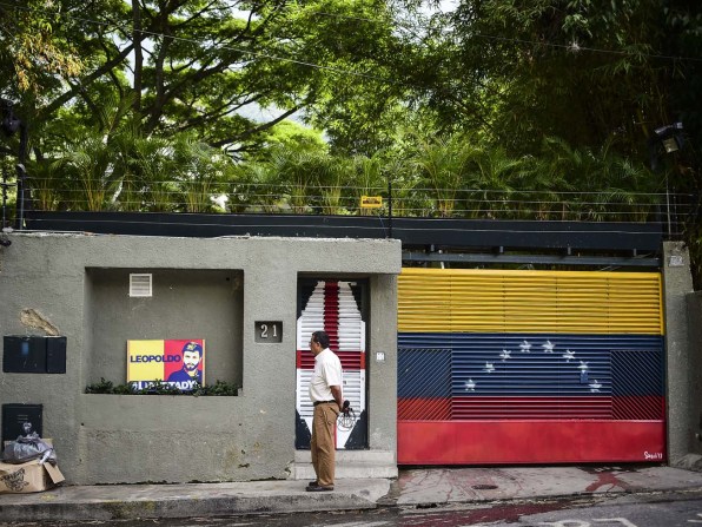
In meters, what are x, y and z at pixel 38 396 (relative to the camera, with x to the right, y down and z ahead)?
(-3.86, 1.64, 10.06)

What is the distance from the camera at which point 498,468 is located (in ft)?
35.9

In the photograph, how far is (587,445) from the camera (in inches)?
437

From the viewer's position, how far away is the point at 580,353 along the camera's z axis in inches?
447

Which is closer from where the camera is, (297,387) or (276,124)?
(297,387)

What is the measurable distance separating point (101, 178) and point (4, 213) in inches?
58.0

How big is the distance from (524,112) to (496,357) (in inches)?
203

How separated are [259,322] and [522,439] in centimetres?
388

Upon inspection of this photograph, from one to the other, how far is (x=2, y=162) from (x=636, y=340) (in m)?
12.4

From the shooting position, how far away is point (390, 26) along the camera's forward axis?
18.1 m

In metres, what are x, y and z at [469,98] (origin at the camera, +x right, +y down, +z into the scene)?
(2.47, -3.44, 17.01)

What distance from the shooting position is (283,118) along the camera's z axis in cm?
2084

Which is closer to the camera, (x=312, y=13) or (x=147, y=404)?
(x=147, y=404)

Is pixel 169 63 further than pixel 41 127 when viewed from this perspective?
Yes

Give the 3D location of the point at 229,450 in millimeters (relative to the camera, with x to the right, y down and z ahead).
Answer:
(-1510, 2320, 10105)

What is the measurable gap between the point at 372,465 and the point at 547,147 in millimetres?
5659

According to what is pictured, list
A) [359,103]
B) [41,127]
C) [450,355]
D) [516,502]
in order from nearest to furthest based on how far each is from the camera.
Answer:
[516,502], [450,355], [41,127], [359,103]

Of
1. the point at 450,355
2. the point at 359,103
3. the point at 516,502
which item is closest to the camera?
the point at 516,502

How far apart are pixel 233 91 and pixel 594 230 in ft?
38.1

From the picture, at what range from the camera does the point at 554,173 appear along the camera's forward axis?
1220 cm

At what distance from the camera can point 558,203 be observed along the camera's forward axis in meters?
11.9

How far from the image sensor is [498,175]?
12053 mm

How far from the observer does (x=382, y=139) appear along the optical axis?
19.8 meters
